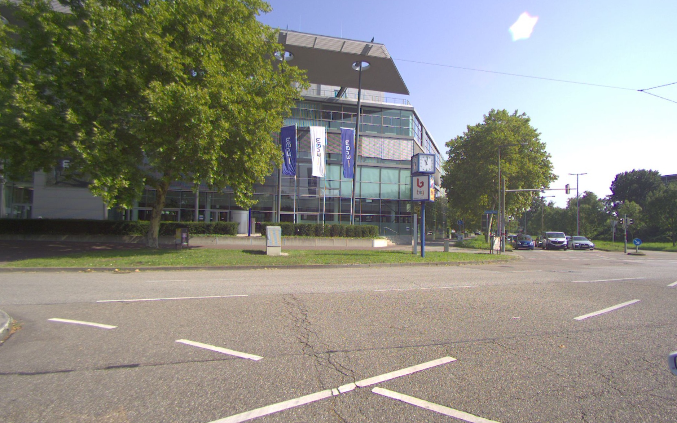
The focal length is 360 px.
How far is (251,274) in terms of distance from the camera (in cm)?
1145

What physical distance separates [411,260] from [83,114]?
15724mm

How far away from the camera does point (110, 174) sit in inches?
587

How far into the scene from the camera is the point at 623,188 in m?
75.3

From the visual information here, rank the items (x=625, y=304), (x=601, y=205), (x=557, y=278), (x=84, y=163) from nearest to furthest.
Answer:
1. (x=625, y=304)
2. (x=557, y=278)
3. (x=84, y=163)
4. (x=601, y=205)

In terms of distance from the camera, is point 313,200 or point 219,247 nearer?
point 219,247

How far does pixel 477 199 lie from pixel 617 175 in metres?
52.6

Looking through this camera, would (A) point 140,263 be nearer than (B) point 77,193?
Yes

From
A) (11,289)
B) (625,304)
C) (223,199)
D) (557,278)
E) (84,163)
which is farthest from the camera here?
(223,199)

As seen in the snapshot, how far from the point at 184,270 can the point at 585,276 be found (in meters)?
13.0

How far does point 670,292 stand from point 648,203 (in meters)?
55.0

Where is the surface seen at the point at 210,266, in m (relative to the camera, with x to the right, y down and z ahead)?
(-4.87, 2.01, 13.54)

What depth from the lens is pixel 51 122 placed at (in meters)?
15.1

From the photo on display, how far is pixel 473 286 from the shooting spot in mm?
8835

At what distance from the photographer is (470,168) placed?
143 feet

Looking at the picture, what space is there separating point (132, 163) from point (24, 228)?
15839 mm

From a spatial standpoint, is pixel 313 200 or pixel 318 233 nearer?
pixel 318 233

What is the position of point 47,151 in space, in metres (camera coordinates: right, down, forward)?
(-12.26, -2.44, 15.05)

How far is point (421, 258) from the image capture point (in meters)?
16.7

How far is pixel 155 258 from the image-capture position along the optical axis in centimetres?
1438

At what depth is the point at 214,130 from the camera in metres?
15.8

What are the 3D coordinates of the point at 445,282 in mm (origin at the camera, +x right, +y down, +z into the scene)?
(2916, 1861, 9669)

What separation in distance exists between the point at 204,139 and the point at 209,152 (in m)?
0.65
